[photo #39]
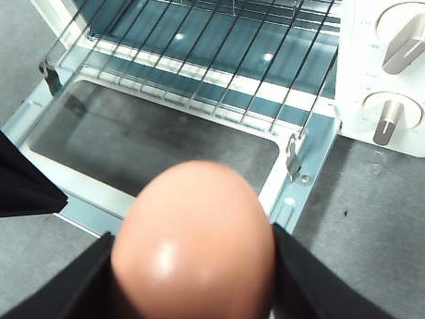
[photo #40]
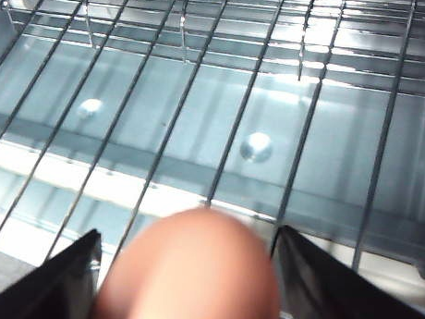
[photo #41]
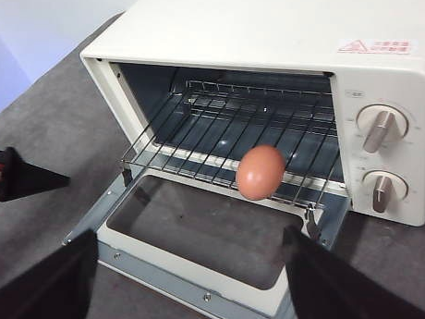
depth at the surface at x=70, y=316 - 100 millimetres
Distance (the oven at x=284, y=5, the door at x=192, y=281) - 289 millimetres
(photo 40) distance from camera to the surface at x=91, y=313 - 100 millimetres
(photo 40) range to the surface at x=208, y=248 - 100 millimetres
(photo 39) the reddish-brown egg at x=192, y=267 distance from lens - 93 millimetres
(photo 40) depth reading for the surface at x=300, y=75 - 225 millimetres
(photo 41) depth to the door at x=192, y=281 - 436 millimetres
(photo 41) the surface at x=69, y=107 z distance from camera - 788 millimetres
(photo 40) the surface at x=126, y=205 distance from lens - 194 millimetres
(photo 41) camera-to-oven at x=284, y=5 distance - 393 millimetres
